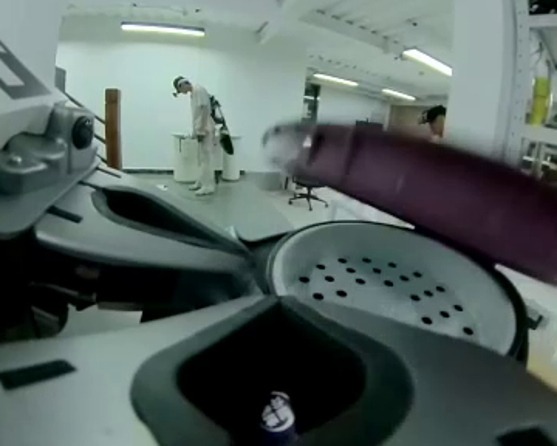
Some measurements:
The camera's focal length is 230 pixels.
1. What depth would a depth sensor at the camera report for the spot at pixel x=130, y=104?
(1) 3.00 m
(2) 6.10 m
1
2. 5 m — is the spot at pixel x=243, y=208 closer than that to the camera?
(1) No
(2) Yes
2
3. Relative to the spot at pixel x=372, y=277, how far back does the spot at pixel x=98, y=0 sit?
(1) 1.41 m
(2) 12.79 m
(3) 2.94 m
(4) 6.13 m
1
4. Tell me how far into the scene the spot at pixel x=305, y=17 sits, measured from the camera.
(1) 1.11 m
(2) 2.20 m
2
